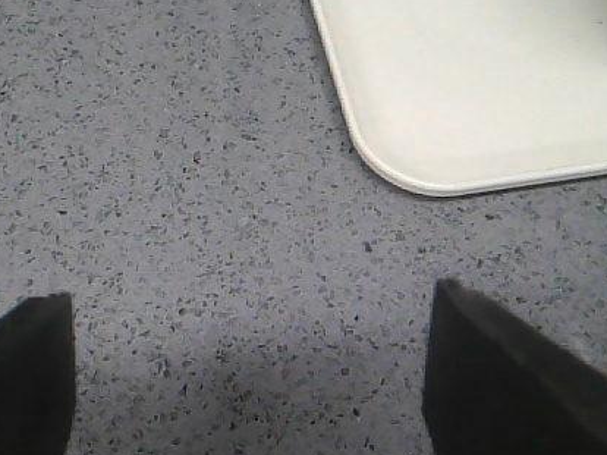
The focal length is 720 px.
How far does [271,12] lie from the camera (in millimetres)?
322

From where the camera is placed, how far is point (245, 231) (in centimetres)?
27.2

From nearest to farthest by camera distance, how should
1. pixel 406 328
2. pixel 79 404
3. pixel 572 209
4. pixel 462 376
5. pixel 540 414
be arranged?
pixel 540 414
pixel 462 376
pixel 79 404
pixel 406 328
pixel 572 209

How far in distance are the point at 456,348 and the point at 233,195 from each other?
17.9 cm

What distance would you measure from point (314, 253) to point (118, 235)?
74mm

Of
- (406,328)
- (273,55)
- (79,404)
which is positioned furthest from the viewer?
(273,55)

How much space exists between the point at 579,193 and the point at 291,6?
0.147 meters

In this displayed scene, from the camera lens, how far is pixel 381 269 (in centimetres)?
27.1

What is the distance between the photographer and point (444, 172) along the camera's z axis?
11.47 inches

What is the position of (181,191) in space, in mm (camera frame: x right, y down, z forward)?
(-48, -14, 276)

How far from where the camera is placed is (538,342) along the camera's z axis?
9.6 centimetres

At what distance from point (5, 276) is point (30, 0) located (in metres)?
0.134

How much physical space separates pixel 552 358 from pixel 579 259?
20.3 cm

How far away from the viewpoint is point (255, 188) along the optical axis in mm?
280

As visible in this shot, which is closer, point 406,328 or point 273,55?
point 406,328

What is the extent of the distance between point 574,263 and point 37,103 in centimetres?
22.0

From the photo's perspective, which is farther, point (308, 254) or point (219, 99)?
point (219, 99)

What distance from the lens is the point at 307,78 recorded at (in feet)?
1.006

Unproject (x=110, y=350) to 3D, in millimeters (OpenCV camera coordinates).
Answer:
(-66, 42, 246)

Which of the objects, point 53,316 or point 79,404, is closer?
point 53,316

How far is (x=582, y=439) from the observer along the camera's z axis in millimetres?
78

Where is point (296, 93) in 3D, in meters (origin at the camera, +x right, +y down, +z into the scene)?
(-0.003, -0.057, 0.303)

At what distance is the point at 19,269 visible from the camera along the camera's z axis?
255 millimetres
